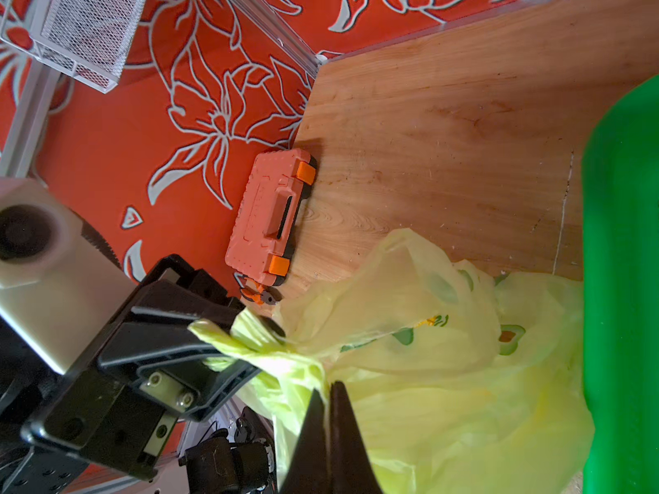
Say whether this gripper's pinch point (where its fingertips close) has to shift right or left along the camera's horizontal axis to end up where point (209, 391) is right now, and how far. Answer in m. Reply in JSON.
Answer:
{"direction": "left", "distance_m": 0.067}

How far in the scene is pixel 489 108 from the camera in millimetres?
368

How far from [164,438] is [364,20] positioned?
2.122ft

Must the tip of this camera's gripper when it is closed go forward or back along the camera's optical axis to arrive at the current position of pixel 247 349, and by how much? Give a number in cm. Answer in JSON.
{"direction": "forward", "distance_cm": 1.8}

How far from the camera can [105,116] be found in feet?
1.610

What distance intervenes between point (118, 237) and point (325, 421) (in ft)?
2.069

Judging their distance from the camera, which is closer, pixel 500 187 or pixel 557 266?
pixel 557 266

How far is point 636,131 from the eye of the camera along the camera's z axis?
0.711ft

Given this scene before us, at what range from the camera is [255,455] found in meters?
0.474

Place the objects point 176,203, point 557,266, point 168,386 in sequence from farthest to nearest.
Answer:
1. point 176,203
2. point 557,266
3. point 168,386

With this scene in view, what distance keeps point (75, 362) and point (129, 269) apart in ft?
1.711

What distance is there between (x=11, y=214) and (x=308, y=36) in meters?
0.677

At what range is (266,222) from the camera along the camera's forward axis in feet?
1.894

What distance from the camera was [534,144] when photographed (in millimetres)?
324

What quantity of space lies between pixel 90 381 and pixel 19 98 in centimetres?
52.7

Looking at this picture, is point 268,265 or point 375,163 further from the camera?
point 268,265

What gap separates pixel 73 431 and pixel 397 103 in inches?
20.70

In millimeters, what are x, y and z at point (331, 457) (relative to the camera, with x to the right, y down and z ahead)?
(0, 46, 66)

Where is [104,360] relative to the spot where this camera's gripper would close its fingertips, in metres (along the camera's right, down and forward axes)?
(-0.106, 0.000, 0.034)

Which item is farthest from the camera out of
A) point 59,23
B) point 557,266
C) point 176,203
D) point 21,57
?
point 176,203

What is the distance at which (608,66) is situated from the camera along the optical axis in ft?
0.955

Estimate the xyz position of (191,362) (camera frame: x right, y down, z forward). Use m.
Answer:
(-0.072, 0.056, 0.145)

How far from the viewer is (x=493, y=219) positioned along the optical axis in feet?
1.106

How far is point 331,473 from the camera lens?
62 mm

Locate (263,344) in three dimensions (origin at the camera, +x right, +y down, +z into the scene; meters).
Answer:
(-0.027, 0.037, 0.114)

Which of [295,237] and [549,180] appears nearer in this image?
[549,180]

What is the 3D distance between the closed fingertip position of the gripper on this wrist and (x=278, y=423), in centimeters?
5.9
